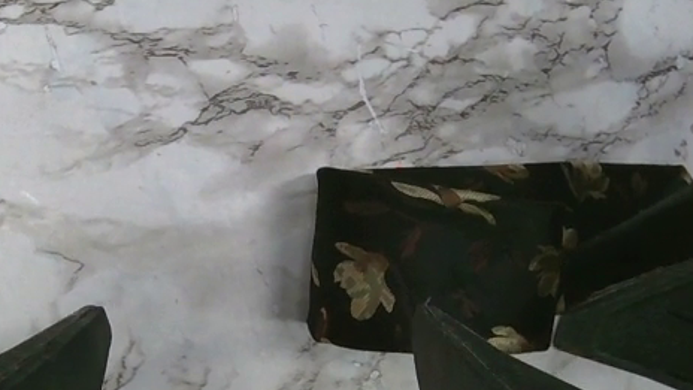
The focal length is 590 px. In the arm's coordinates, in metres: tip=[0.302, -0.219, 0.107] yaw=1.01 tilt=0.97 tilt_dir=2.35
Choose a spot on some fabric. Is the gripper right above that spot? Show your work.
Fabric: at (472, 239)
Spot straight below the gripper: (198, 307)
Error right in the image ≈ 0.083 m
Error up in the image ≈ 0.025 m
Image right, in the arm's axes = (cos(yaw), sin(yaw)) = (cos(1.01), sin(1.01)) = (0.532, 0.847)
Image up, in the arm's axes = (-sin(yaw), cos(yaw)) = (-0.847, 0.532)
Move = error right · image right + error up · image up = 0.083 · (0.532, 0.847) + 0.025 · (-0.847, 0.532) = (0.023, 0.084) m
Target = tip + move = (0.302, -0.219) + (0.023, 0.084) = (0.325, -0.135) m
Distance to move = √(0.023² + 0.084²) = 0.087 m
Lined up (within 0.02 m)? 0.087 ≥ 0.02, so no
